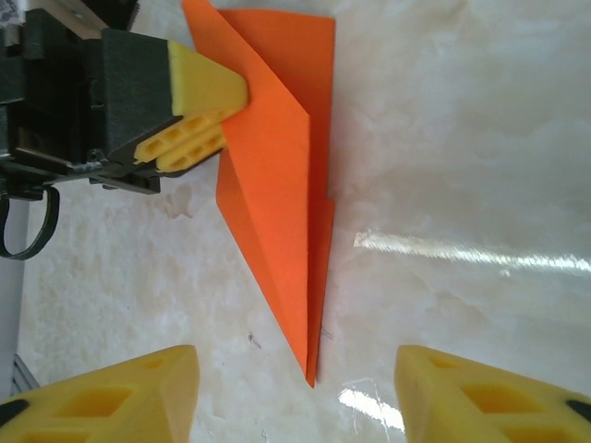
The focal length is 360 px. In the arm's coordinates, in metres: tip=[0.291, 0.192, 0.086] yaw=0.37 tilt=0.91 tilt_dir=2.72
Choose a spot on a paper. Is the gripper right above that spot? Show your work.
Paper: at (277, 202)
Spot straight below the gripper: (419, 330)
Error right in the picture ≈ -0.052 m
Error up in the picture ≈ 0.056 m
Picture right, in the arm's axes = (cos(yaw), sin(yaw)) = (cos(0.37), sin(0.37)) = (0.932, 0.362)
Picture up, in the arm's axes = (-sin(yaw), cos(yaw)) = (-0.362, 0.932)
Move = error right × picture right + error up × picture up = -0.052 × (0.932, 0.362) + 0.056 × (-0.362, 0.932) = (-0.069, 0.033) m
Target = tip + move = (0.291, 0.192) + (-0.069, 0.033) = (0.222, 0.225) m
Distance to move = √((-0.069)² + 0.033²) = 0.076 m
Lined up (within 0.02 m)? 0.076 ≥ 0.02, so no
